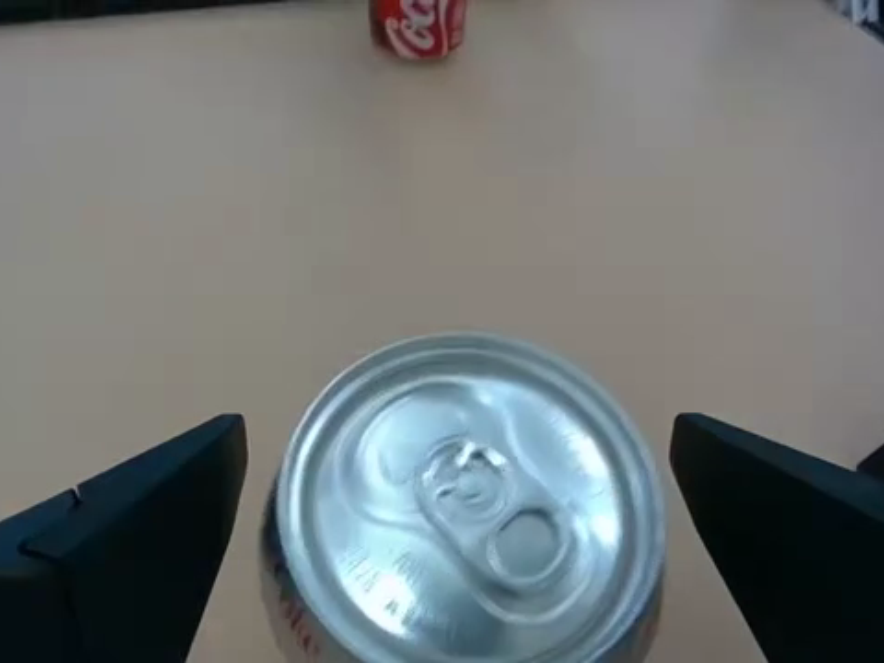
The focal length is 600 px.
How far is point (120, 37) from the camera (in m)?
0.443
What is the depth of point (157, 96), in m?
0.393
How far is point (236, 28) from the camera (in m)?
0.453
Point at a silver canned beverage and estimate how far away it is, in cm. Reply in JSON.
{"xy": [503, 444], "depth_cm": 12.9}
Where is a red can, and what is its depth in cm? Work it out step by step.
Position in the image: (418, 26)
Edge pixels: (372, 29), (463, 29)
Apparent span = 463 - 372 = 91 px
Real span ≈ 6.3 cm
Distance from the camera = focal length · real span / apparent span = 600 · 6.3 / 91 = 41.5 cm
